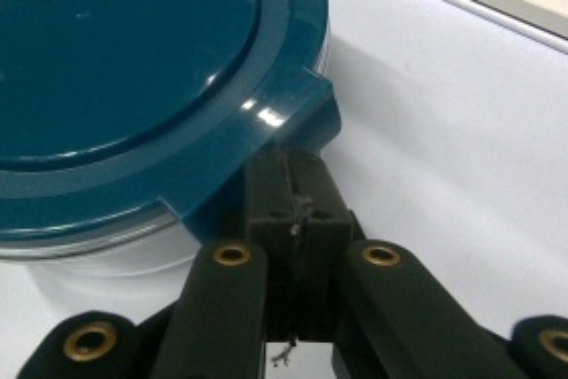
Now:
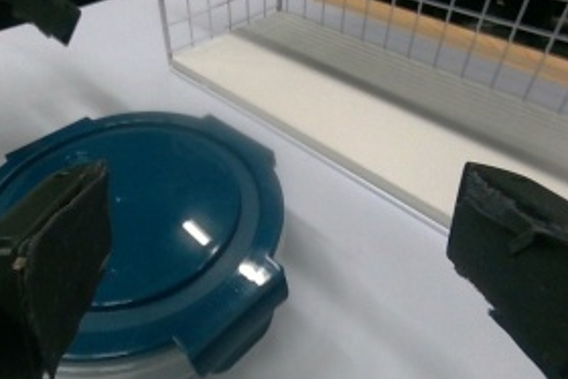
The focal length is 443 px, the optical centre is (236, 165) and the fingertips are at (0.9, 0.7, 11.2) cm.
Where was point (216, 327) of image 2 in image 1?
[222, 174]
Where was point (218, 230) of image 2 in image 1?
[227, 39]
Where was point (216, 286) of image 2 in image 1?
[225, 118]
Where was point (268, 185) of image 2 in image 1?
out of view
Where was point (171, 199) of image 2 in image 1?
[157, 7]
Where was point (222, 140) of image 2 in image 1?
out of view
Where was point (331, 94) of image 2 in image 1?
out of view
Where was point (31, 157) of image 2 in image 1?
out of view
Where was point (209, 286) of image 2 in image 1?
[216, 119]
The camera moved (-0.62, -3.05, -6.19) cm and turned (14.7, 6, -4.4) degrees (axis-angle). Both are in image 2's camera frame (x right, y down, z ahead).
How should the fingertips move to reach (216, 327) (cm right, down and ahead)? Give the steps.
Same point in image 1: (222, 174)
Lens distortion: small
Without the rotation = (222, 174) rotated by (-14.7, -6, 4.4) degrees = (168, 288)
Parallax in x = 168 − 216 = -48 px
Pixels from centre = 168 − 236 = -68 px
Depth = (focal length × move right − pixels from centre × move ahead) ÷ parallax = (443 × (-0.62) − (-68) × (-6.19)) ÷ (-48) = (-274.66 − 420.92) ÷ (-48) = -695.58 ÷ (-48) = 14.5 cm
Right of the camera = (x − centre x) × depth ÷ focal length = (216 − 236) × 14.5 ÷ 443 = -0.7 cm
Down from the camera = (y − centre y) × depth ÷ focal length = (327 − 165) × 14.5 ÷ 443 = 5.3 cm
From the fingertips = (right, down, depth) − fingertips = (-0.7, 5.3, 14.5) − (0.9, 0.7, 11.2) = (-1.6, 4.6, 3.3) cm
Would closing now pinch that exact spot? no
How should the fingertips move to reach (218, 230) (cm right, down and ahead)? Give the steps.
Same point in image 1: (227, 39)
Lens distortion: small
Without the rotation = (227, 39) rotated by (-14.7, -6, 4.4) degrees = (186, 153)
Parallax in y = 153 − 230 = -77 px
Pixels from centre = 153 − 165 = -12 px
Depth = (focal length × move down − pixels from centre × move ahead) ÷ parallax = (443 × (-3.05) − (-12) × (-6.19)) ÷ (-77) = (-1351.15 − 74.28) ÷ (-77) = -1425.43 ÷ (-77) = 18.5 cm
Right of the camera = (x − centre x) × depth ÷ focal length = (218 − 236) × 18.5 ÷ 443 = -0.8 cm
Down from the camera = (y − centre y) × depth ÷ focal length = (230 − 165) × 18.5 ÷ 443 = 2.7 cm
From the fingertips = (right, down, depth) − fingertips = (-0.8, 2.7, 18.5) − (0.9, 0.7, 11.2) = (-1.7, 2.0, 7.3) cm
Would closing now pinch that exact spot? no
